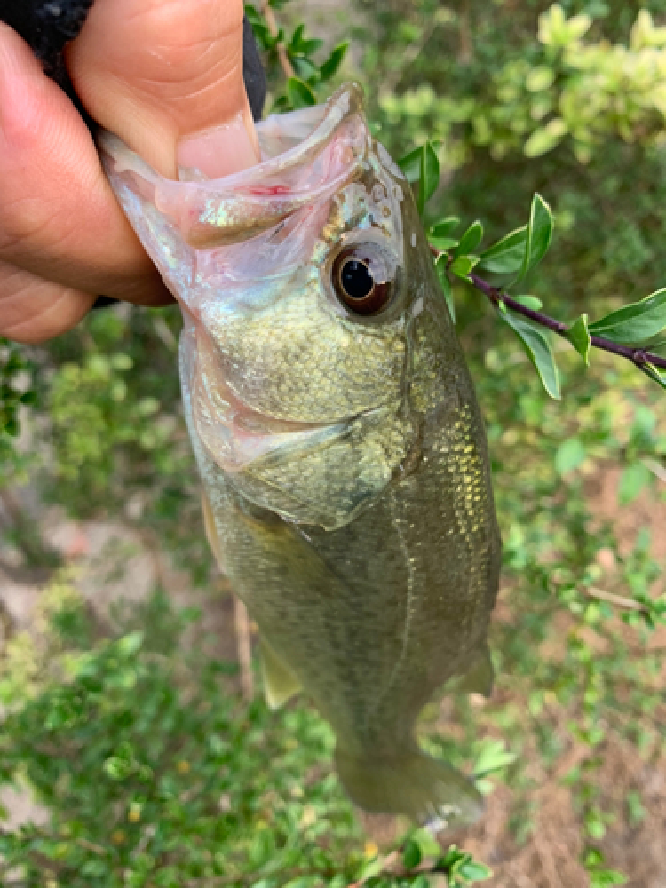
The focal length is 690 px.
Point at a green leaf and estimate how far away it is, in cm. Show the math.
Position in the image: (537, 352)
Edge pixels: (508, 311), (560, 396)
Size in pixels = sqrt((560 - 508)^2 + (396 - 311)^2) = 100 px
Physical size: about 2.2 cm
Distance from the camera = focal length * physical size / size in pixels = 690 * 2.2 / 100 = 15.2 cm
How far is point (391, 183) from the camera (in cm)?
16.0
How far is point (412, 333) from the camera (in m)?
0.172
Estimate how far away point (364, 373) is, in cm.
17.3
